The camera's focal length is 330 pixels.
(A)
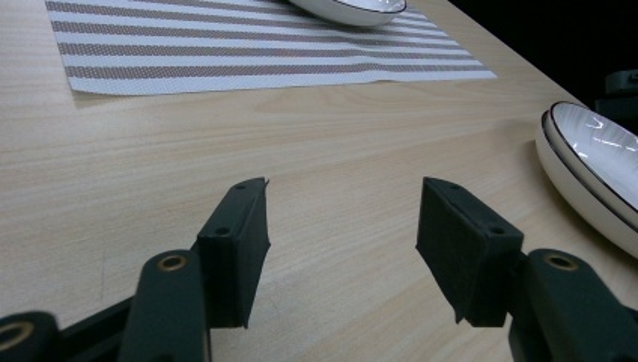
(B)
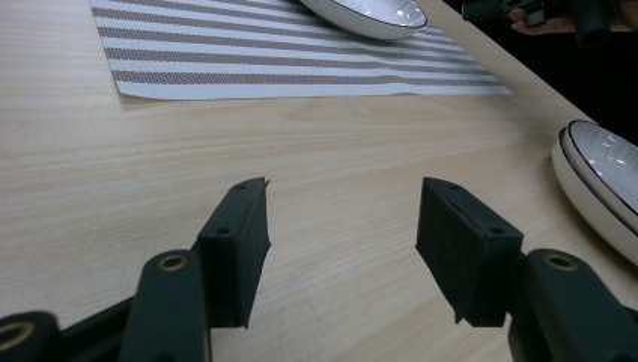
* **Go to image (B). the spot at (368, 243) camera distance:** 6.6 inches
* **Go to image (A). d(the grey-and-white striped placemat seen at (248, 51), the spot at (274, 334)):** 7.8 inches
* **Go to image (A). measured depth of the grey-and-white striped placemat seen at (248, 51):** 9.5 inches
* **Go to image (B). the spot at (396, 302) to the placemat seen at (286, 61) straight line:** 7.6 inches
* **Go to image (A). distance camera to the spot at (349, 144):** 8.4 inches
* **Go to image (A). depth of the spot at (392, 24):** 15.7 inches
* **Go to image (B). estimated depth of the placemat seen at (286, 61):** 10.0 inches
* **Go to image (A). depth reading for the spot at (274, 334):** 4.8 inches
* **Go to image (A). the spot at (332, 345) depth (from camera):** 5.0 inches
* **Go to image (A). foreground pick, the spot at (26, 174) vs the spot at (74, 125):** the spot at (26, 174)
